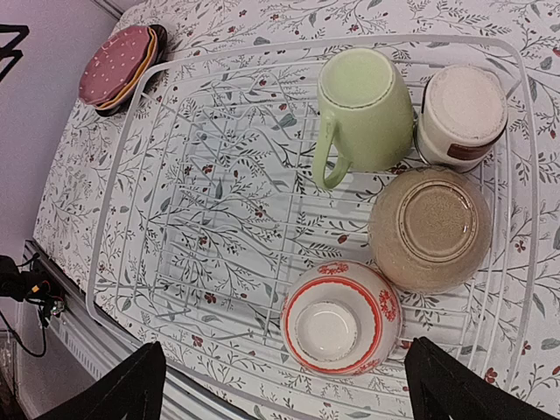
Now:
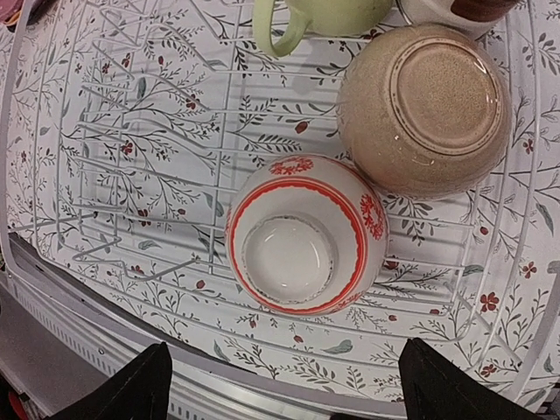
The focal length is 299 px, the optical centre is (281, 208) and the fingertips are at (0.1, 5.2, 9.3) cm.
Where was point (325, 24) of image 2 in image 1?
[361, 165]
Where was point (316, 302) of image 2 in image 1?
[343, 362]
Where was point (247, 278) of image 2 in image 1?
[296, 343]
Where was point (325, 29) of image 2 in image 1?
[361, 168]
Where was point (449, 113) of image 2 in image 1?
[438, 233]
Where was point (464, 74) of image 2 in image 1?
[450, 205]
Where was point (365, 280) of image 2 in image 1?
[381, 350]
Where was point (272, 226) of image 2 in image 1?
[317, 307]
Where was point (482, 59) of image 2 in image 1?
[464, 193]
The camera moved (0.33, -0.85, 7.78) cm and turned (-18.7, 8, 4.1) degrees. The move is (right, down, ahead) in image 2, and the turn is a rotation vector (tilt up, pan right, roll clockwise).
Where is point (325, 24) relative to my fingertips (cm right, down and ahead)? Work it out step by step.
Match in image 1: (361, 165)
Lens distortion: too large to triangulate
Depth by eye: about 16.8 cm
Right of the camera: about 2.9 cm
Down from the camera: about -11.9 cm
Offset = (right, down, depth) - fingertips = (2.9, -11.9, 16.8) - (0.1, 5.2, 9.3) = (2.8, -17.1, 7.5) cm
If I closed now, would that point be between the fingertips? no
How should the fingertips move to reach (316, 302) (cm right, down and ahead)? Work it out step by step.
Match in image 1: (343, 362)
Lens distortion: too large to triangulate
Depth by eye: about 16.3 cm
Right of the camera: about 2.0 cm
Down from the camera: about 5.3 cm
Offset = (right, down, depth) - fingertips = (2.0, 5.3, 16.3) - (0.1, 5.2, 9.3) = (1.9, 0.1, 7.0) cm
If I closed now, would that point be between the fingertips? no
